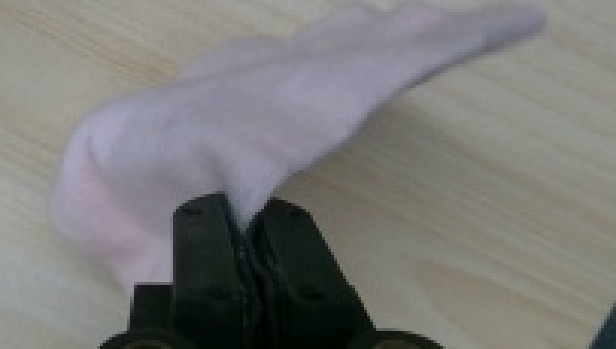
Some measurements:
**Question:** depth of the spot at pixel (350, 232)
Answer in centimetres. Tell me briefly.
**Answer:** Maybe 20.0 centimeters.

**Question:** Okay, the spot at pixel (268, 298) versus the spot at pixel (326, 31): which one's closer to the camera? Answer in a sentence.
**Answer:** The spot at pixel (268, 298) is in front.

**Question:** How far is the spot at pixel (326, 31) away from the spot at pixel (350, 232)? Answer in centimetres. Answer in a sentence.
**Answer:** My estimate is 5.8 centimeters.

**Question:** Measure how far the spot at pixel (268, 298) and the spot at pixel (204, 28) are from each other. Answer in centimetres. Tell me briefly.
**Answer:** ~12.0 centimeters

**Question:** Give me the depth of the spot at pixel (204, 28). Answer in centimetres. Tell me briefly.
**Answer:** Roughly 18.8 centimeters.

**Question:** Is the spot at pixel (450, 289) in excess of 30 centimeters from the lens? Yes or no?
**Answer:** no

**Question:** What is the depth value of the spot at pixel (596, 1)? Answer in centimetres. Answer in a sentence.
**Answer:** I'd estimate 20.6 centimeters.

